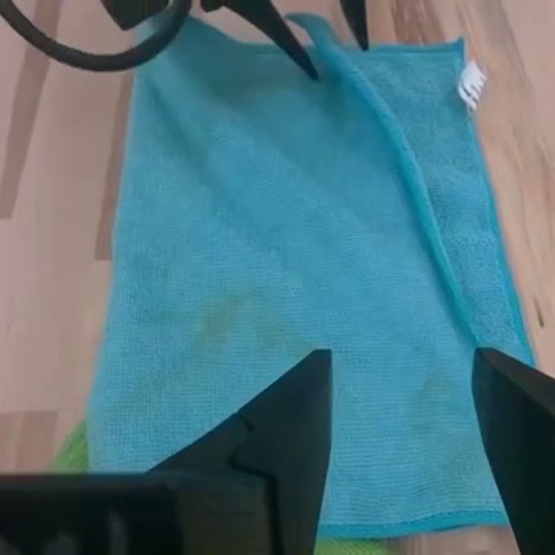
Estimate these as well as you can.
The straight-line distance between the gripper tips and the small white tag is 27.1cm.
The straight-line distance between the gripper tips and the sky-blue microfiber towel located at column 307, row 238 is 16.5cm.
